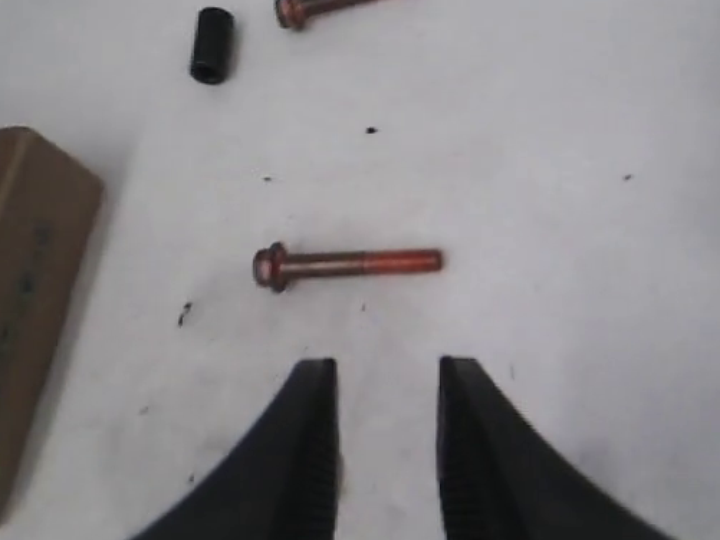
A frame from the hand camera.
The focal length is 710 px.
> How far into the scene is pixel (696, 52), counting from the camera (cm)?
26.3 centimeters
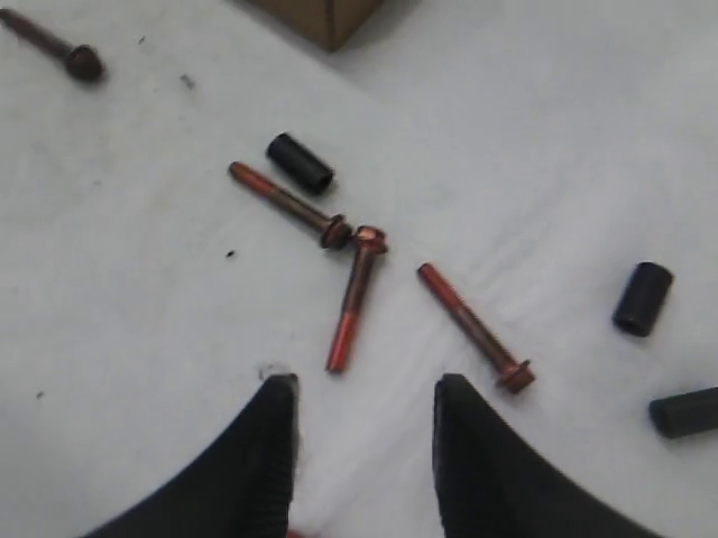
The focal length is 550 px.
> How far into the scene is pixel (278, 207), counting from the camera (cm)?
28.3 centimeters
